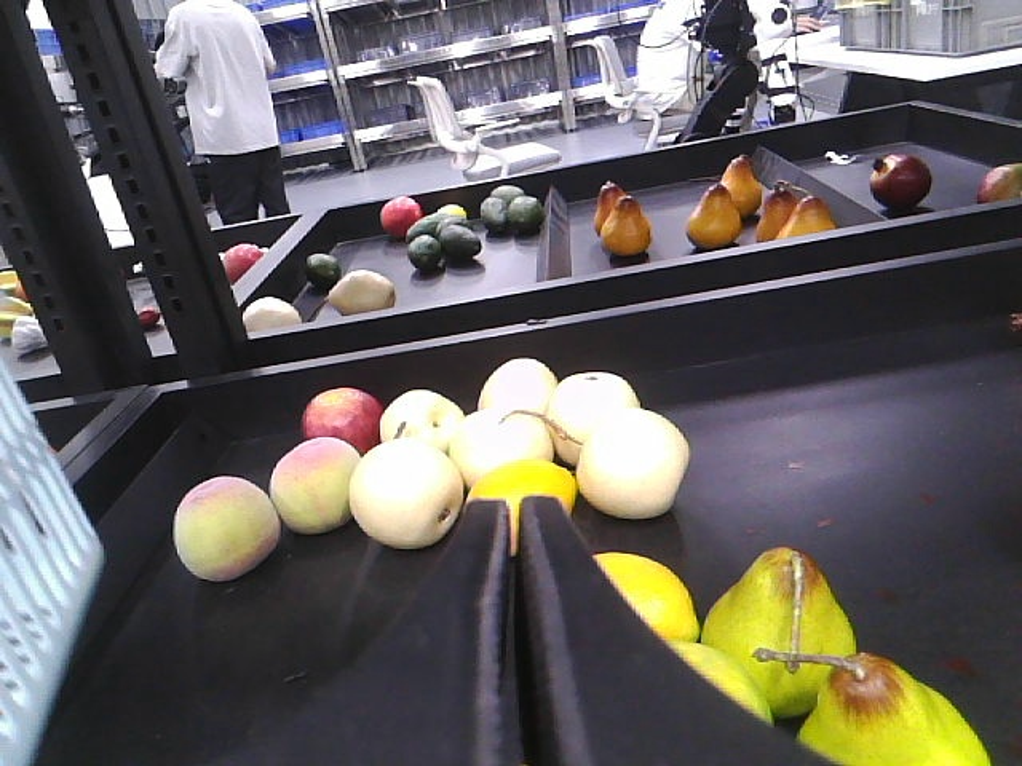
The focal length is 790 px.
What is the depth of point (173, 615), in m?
0.595
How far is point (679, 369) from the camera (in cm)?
80.9
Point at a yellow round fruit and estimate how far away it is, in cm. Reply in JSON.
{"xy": [655, 591], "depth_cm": 43.9}
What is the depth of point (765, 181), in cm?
143.6
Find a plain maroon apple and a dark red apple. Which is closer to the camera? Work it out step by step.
Plain maroon apple: pixel (899, 179), depth ~ 109.4 cm
Dark red apple: pixel (400, 211), depth ~ 149.5 cm
Comparison: 109.4 < 149.5
Closer to the camera: plain maroon apple
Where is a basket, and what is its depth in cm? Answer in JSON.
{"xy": [51, 554], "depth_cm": 43.1}
